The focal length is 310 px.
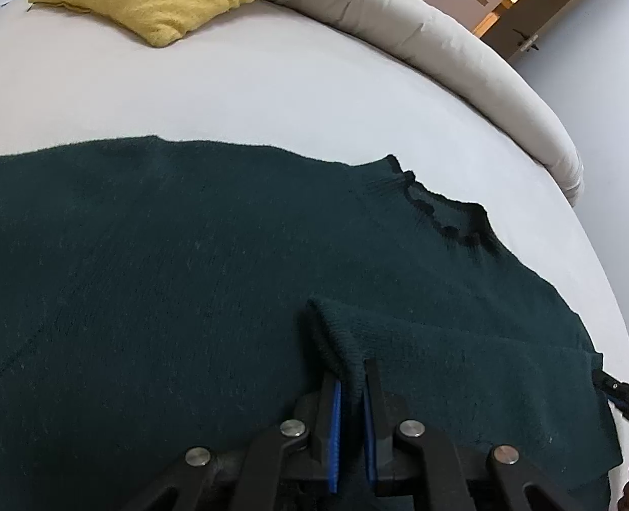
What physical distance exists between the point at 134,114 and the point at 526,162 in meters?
0.65

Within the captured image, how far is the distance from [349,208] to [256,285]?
0.08 m

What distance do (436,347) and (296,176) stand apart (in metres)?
0.12

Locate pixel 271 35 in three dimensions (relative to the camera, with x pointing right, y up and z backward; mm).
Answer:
(-60, 272, -309)

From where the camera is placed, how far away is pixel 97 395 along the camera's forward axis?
79mm

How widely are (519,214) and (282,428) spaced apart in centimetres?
36.8

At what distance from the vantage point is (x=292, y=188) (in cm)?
16.2

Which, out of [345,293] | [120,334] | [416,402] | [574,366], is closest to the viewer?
[120,334]

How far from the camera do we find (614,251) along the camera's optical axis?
0.81 metres

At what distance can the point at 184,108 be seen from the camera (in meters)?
0.17

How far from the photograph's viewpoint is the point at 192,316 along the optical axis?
10.7 cm

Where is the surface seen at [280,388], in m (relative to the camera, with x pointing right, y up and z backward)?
(-0.013, -0.048, -0.105)

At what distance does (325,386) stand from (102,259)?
96 millimetres

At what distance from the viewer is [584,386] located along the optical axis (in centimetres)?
15.9

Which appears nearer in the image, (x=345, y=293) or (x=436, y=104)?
(x=345, y=293)

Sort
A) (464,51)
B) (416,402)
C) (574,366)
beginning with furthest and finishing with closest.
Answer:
1. (464,51)
2. (574,366)
3. (416,402)

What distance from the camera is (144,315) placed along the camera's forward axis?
99 mm

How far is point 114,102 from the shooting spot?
5.87 inches

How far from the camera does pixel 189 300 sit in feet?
0.36

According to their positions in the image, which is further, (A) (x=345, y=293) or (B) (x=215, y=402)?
(A) (x=345, y=293)

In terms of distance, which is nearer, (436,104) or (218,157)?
(218,157)

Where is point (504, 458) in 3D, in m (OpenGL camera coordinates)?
(0.045, -0.048, -0.052)

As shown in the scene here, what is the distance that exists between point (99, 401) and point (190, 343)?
42 millimetres
